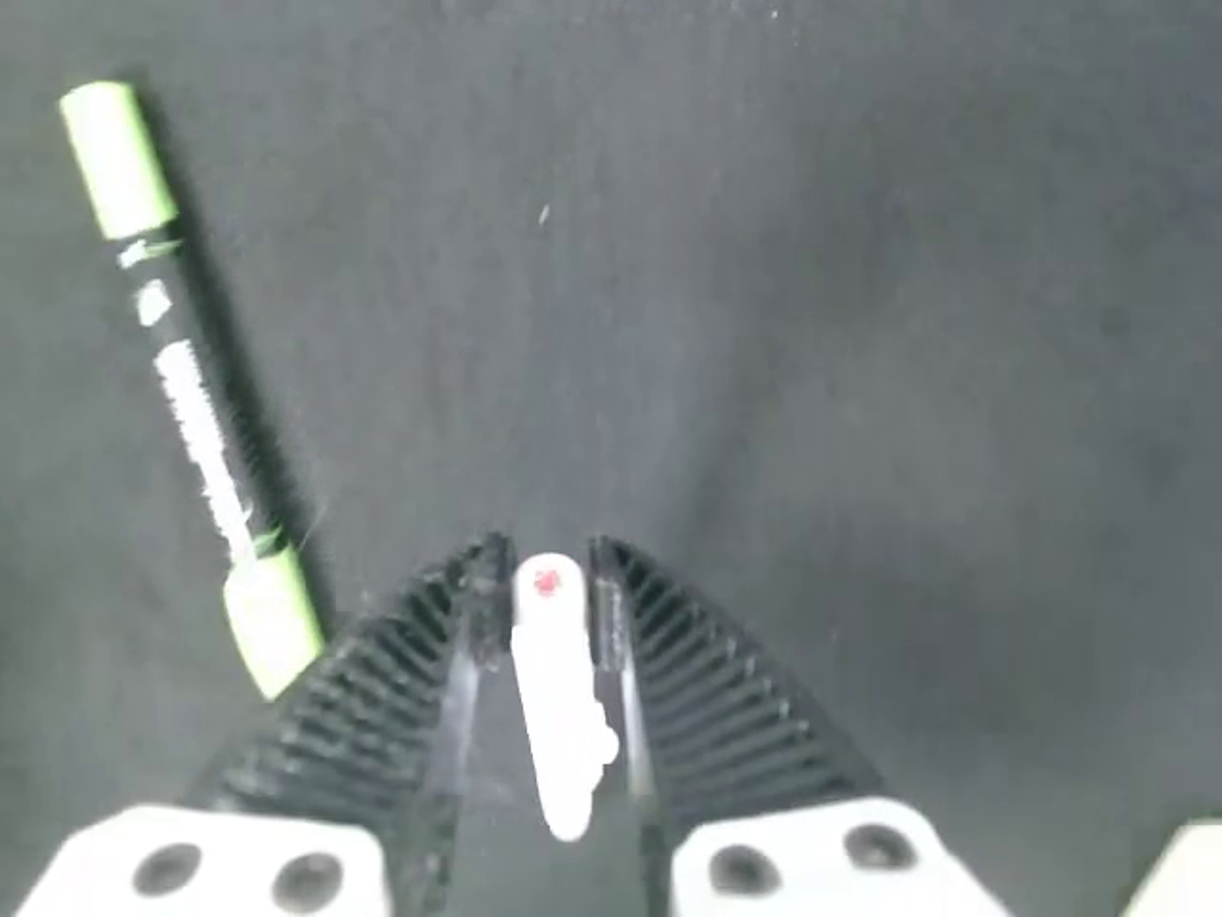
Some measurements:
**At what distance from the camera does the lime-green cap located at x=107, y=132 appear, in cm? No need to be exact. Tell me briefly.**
17 cm from the camera.

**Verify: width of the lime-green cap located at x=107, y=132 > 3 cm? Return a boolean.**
false

